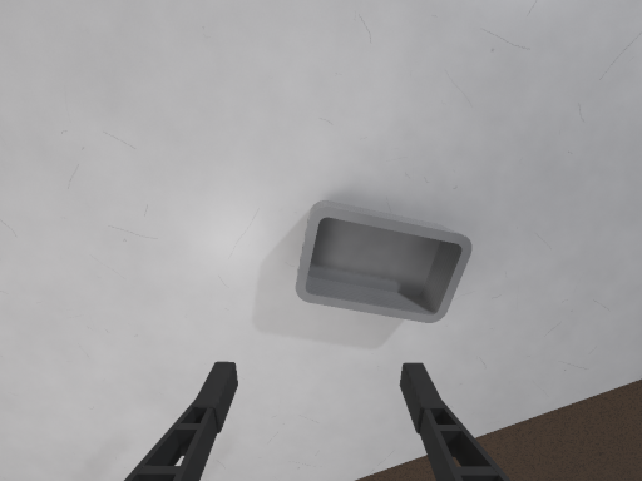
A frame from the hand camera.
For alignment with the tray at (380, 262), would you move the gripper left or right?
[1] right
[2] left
[1] right

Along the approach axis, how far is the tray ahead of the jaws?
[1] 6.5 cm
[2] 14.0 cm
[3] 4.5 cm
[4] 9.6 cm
[4] 9.6 cm

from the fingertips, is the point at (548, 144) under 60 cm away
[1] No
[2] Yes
[2] Yes

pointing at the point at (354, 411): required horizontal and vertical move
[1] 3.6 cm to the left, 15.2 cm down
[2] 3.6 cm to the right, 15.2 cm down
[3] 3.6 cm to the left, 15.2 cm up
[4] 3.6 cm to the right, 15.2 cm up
[2] 3.6 cm to the right, 15.2 cm down

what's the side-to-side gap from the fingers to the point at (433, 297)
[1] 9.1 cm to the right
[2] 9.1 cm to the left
[1] 9.1 cm to the right

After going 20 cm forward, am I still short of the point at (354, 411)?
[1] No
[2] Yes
[1] No

